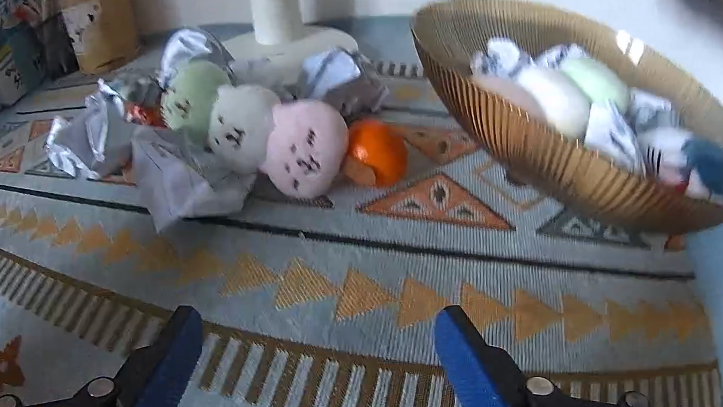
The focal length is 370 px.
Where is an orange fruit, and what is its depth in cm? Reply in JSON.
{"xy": [376, 144], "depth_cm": 18.6}
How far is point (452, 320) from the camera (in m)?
0.098
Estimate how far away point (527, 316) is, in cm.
14.2
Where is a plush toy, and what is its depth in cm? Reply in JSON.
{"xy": [240, 123], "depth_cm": 18.0}
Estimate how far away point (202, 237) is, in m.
0.191
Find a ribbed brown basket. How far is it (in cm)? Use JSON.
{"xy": [456, 28], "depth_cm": 24.7}
